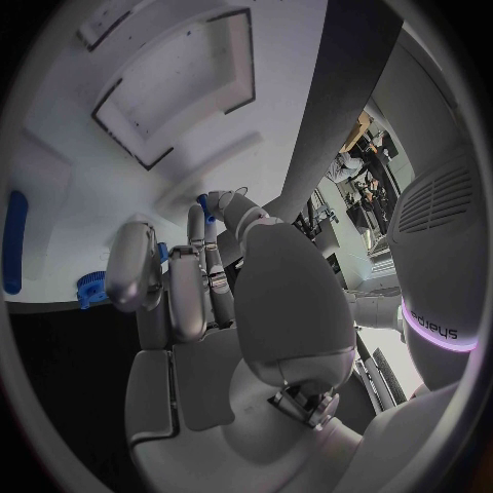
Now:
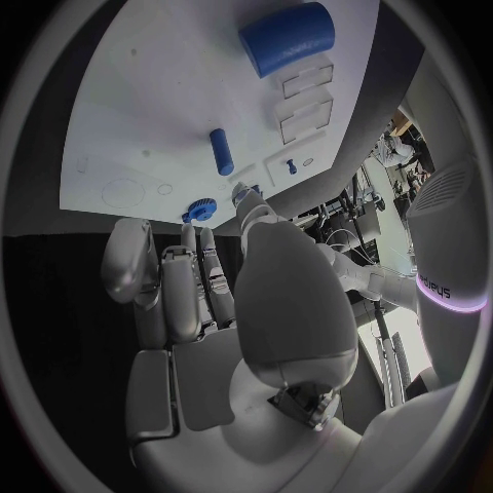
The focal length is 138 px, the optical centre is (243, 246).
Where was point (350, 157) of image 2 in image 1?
[305, 178]
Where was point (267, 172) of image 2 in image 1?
[170, 222]
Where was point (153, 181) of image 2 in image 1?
out of view
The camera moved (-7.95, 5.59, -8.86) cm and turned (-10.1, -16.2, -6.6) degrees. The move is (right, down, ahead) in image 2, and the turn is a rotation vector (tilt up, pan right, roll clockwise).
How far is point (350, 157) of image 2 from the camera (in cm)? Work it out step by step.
In image 1: (305, 178)
Lens distortion: too large to triangulate
Depth by eye ≈ 27.9 cm
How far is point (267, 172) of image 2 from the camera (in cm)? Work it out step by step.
In image 1: (170, 222)
Lens distortion: too large to triangulate
Depth by eye ≈ 23.9 cm
